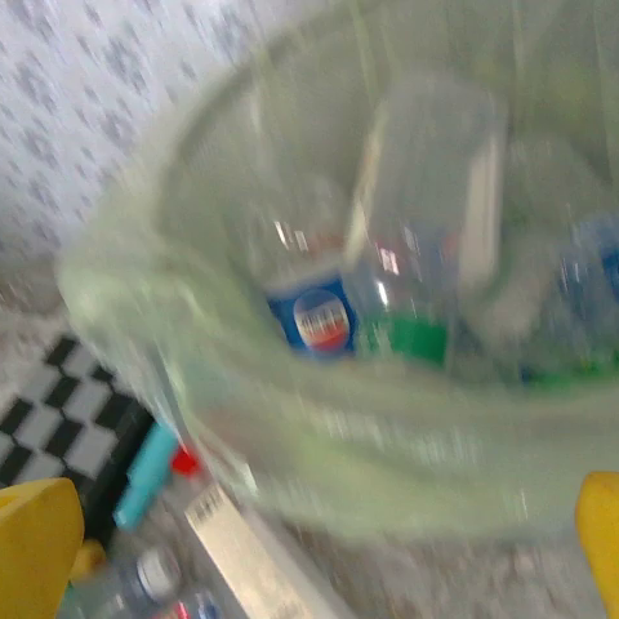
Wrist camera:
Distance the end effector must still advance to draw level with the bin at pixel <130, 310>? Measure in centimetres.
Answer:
6.8 centimeters
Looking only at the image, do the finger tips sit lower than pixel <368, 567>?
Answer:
no
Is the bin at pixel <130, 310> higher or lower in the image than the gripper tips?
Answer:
higher
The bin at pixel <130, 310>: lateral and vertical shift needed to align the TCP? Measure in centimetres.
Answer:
left: 5.9 centimeters, up: 0.7 centimeters
